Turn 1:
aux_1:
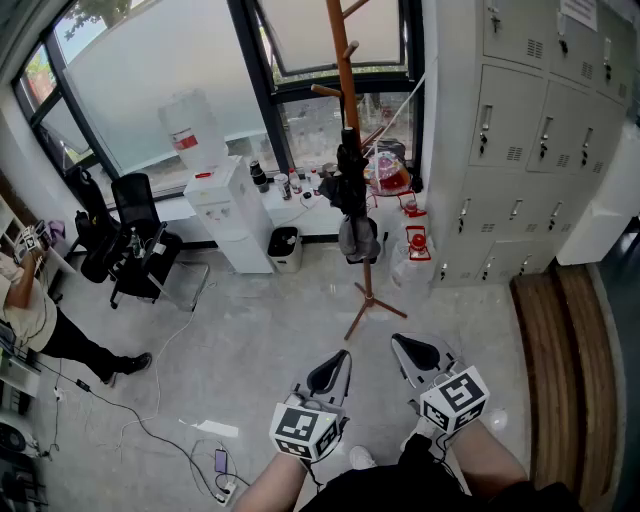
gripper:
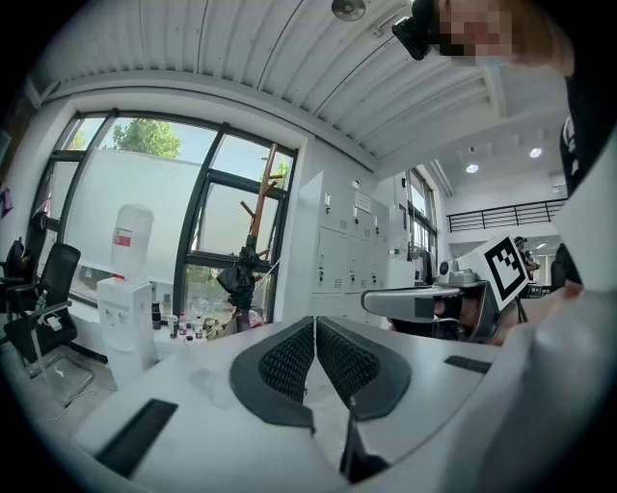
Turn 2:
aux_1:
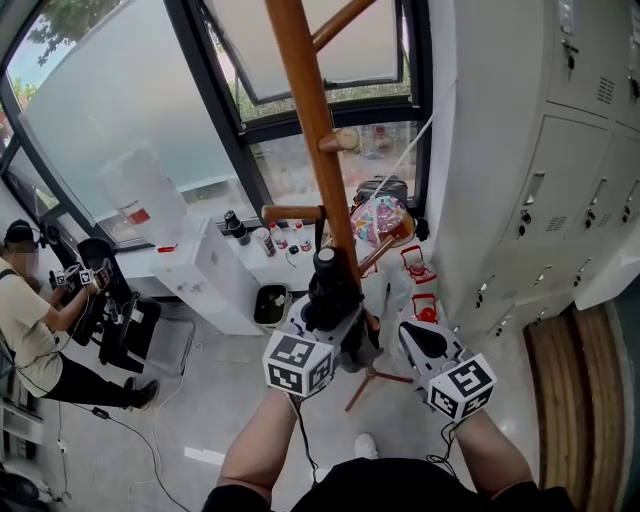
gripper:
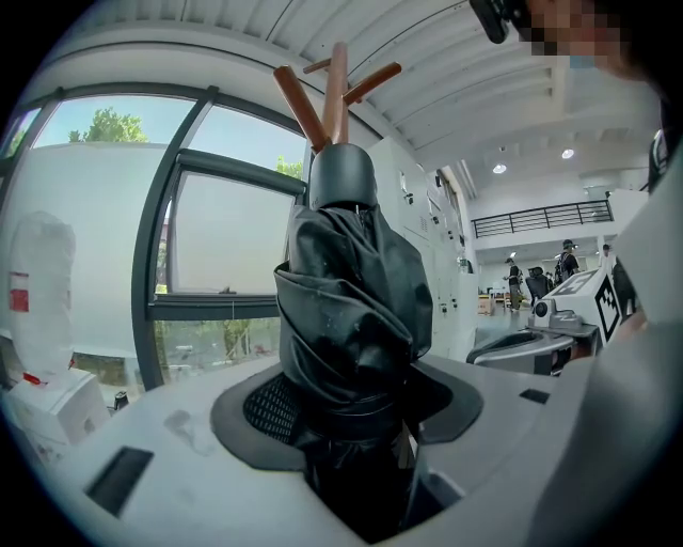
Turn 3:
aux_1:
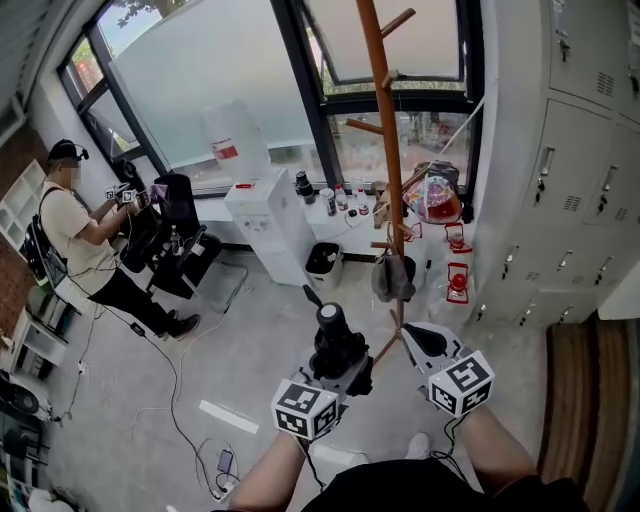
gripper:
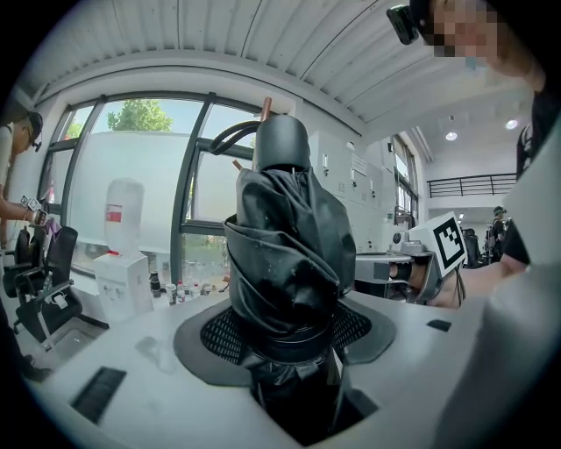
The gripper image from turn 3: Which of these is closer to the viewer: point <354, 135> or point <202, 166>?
Point <202, 166>
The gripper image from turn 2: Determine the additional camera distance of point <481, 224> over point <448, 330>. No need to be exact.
4.8 m
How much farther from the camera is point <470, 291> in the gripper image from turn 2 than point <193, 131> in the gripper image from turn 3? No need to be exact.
0.2 m
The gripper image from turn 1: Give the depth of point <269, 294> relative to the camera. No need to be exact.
1.4 m
